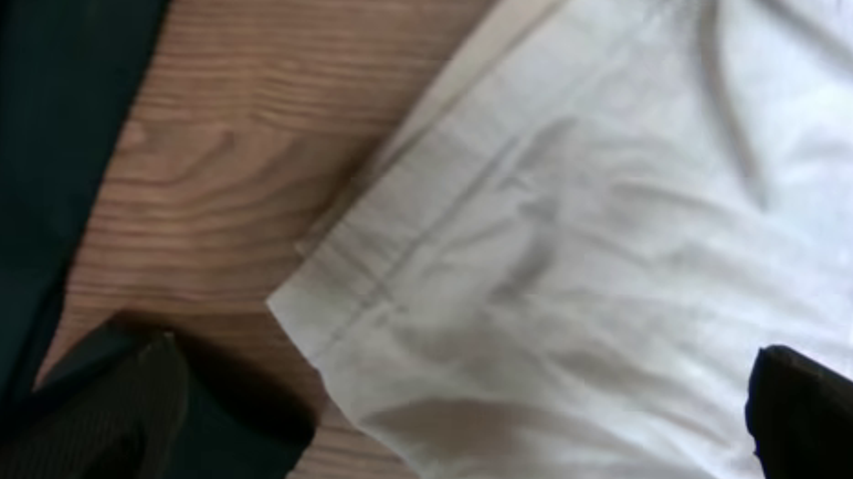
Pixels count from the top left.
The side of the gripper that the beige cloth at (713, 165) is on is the right.
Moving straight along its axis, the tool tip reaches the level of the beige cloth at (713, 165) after 5.4 in.
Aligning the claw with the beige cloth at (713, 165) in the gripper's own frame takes 3.8 in to the right and 1.3 in down.
